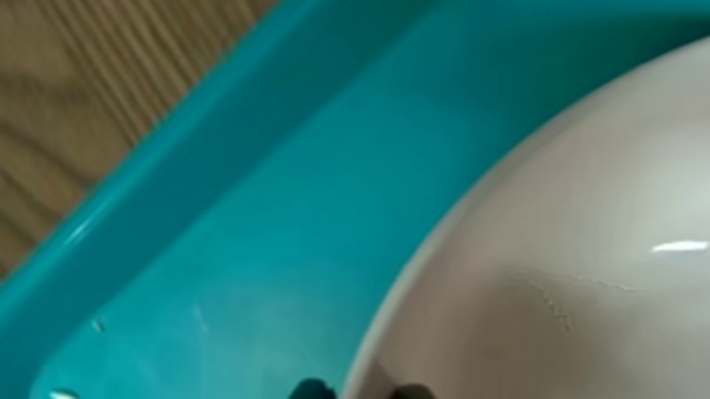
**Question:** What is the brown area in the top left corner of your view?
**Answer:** It's a surface with a wood-grain look.

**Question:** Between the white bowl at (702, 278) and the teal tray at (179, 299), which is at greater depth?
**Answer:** The teal tray

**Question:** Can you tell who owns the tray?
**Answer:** No, I can't tell who owns it from this photo.

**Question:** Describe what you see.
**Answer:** A pale, shiny bowl sits in a teal tray on a brown wood-grain surface, with two small dark tips showing at the bottom edge.

